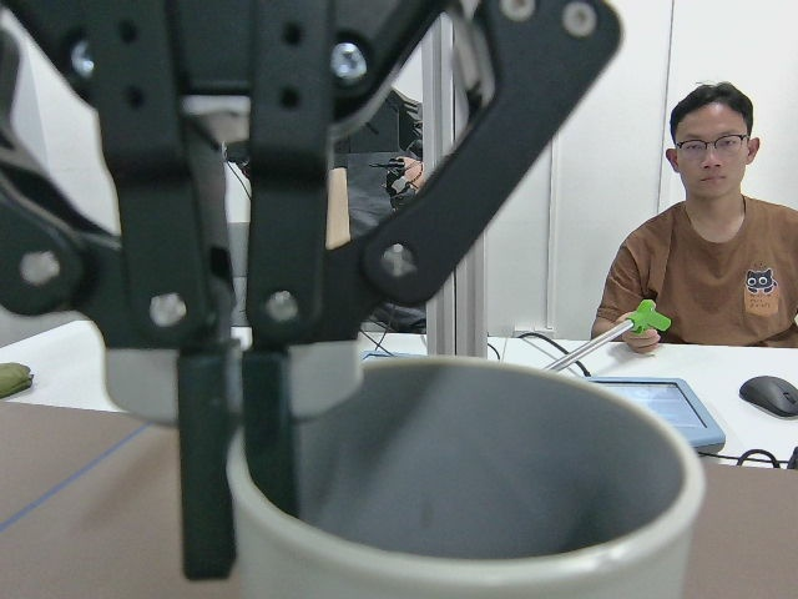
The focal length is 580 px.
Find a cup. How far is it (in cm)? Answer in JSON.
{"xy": [466, 477], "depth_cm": 14.4}
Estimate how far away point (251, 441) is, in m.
0.09
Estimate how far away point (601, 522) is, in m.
0.13
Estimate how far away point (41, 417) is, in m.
0.77
